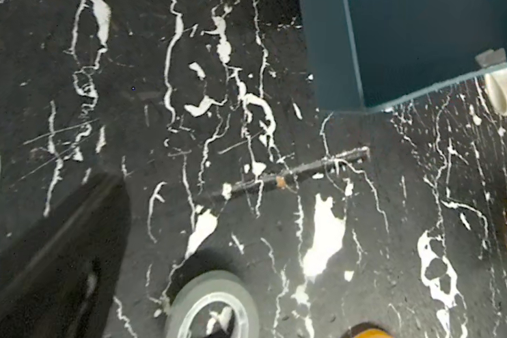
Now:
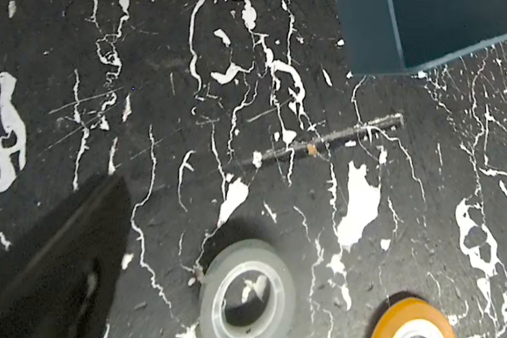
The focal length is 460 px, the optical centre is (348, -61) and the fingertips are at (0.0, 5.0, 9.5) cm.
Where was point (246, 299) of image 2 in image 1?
[211, 331]
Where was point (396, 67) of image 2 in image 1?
[357, 107]
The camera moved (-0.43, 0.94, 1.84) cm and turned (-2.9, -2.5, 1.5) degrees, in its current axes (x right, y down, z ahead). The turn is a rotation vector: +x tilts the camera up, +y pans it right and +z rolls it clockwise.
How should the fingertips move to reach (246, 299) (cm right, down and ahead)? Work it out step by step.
Same point in image 1: (211, 331)
Lens distortion: small
With the camera's turn undone = (211, 331) rotated by (2.9, 2.5, -1.5) degrees = (247, 291)
Shift in y = 291 - 299 = -8 px, too small to triangulate
Depth ≈ 23.9 cm
Right of the camera ≈ -5.3 cm
Down from the camera ≈ 17.6 cm
From the fingertips = (right, down, depth) - fingertips = (-5.3, 17.6, 23.9) - (0.0, 5.0, 9.5) = (-5.3, 12.6, 14.4) cm
Between the fingers? no
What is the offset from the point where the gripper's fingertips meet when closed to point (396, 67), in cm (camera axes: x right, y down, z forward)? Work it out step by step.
Same point in image 1: (357, 107)
Lens distortion: small
With the camera's turn undone = (357, 107) rotated by (2.9, 2.5, -1.5) degrees = (381, 81)
Shift in x = 381 - 396 = -15 px
Pixels from centre = 381 - 348 = 33 px
Depth = (focal length · move right - pixels from centre · move ahead) / shift = (460 · (-0.43) - 33 · 1.84) / (-15) = (-197.8 - 60.72) / (-15) = -258.52 / (-15) = 17.2 cm
Right of the camera ≈ 1.8 cm
Down from the camera ≈ 4.5 cm
From the fingertips = (right, down, depth) - fingertips = (1.8, 4.5, 17.2) - (0.0, 5.0, 9.5) = (1.8, -0.5, 7.7) cm
Between the fingers? no
